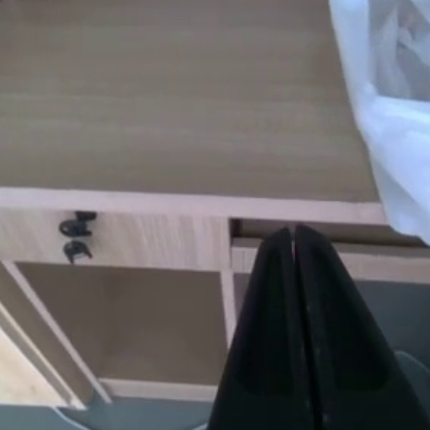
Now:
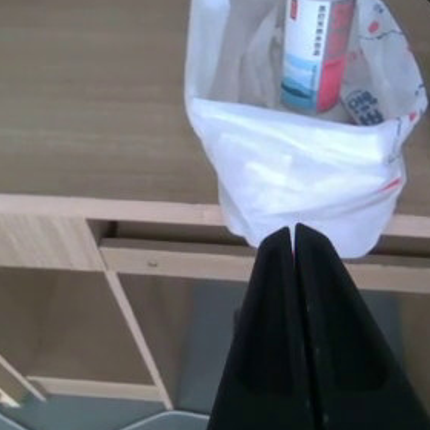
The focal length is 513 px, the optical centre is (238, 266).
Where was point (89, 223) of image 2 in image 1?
[229, 222]
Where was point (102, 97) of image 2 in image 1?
[235, 96]
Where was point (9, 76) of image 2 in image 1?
[136, 75]
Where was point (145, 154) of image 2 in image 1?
[292, 153]
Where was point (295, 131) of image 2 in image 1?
out of view
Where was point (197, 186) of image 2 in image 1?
[352, 185]
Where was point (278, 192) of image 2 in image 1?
out of view
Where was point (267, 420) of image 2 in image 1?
on the gripper
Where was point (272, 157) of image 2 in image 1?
out of view
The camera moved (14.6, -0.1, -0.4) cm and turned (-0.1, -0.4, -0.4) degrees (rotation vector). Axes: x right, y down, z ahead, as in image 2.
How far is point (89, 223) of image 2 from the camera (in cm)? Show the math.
In image 1: (229, 222)
Lens distortion: small
Corrected for the turn = (229, 222) rotated by (0.1, 0.4, 0.4) degrees = (233, 221)
Parallax in x = 233 - 89 = 144 px
Pixels from centre = 233 - 238 = -5 px
Depth = (focal length * move right - pixels from centre * move ahead) / parallax = (513 * 14.6 - (-5) * (-0.4)) / 144 = (7489.8 - 2) / 144 = 7487.8 / 144 = 52.0 cm
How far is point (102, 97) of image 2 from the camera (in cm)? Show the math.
In image 1: (235, 96)
Lens distortion: small
Corrected for the turn = (235, 96) rotated by (0.1, 0.4, 0.4) degrees = (240, 95)
Parallax in x = 240 - 102 = 138 px
Pixels from centre = 240 - 238 = 2 px
Depth = (focal length * move right - pixels from centre * move ahead) / parallax = (513 * 14.6 - 2 * (-0.4)) / 138 = (7489.8 - (-0.8)) / 138 = 7490.6 / 138 = 54.3 cm
